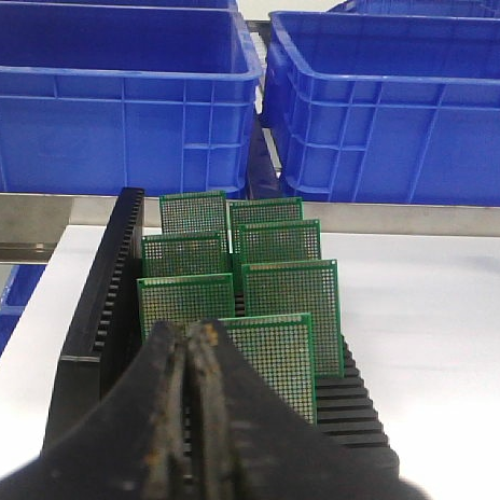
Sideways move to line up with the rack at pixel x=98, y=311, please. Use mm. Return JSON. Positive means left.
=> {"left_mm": 44}
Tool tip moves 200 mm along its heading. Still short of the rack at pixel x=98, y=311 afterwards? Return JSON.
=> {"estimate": false}
